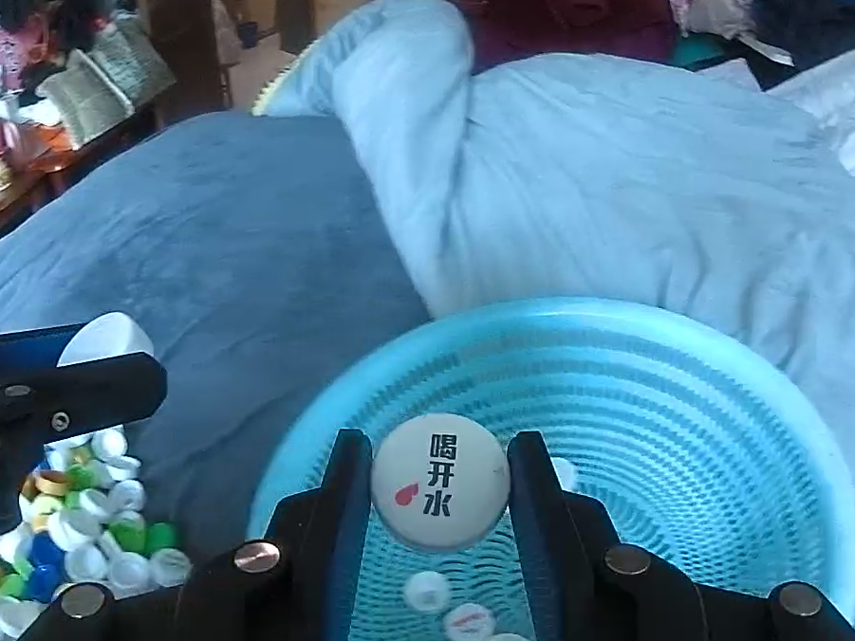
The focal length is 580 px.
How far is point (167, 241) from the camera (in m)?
0.796
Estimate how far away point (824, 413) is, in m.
0.331
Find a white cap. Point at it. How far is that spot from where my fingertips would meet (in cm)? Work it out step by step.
Where the fingertips would meet: at (435, 458), depth ≈ 12.9 cm
White cap: at (439, 473), depth ≈ 10.9 cm
Forward = object depth − fingertip depth = 10.9 − 12.9 = -2.0 cm
Right of the fingertips ≈ 0.1 cm
Down from the fingertips ≈ -0.3 cm
Straight-line distance = √(forward² + right² + down²) = √((-2.0)² + 0.1² + (-0.3)²) = 2.0 cm
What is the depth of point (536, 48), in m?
1.371
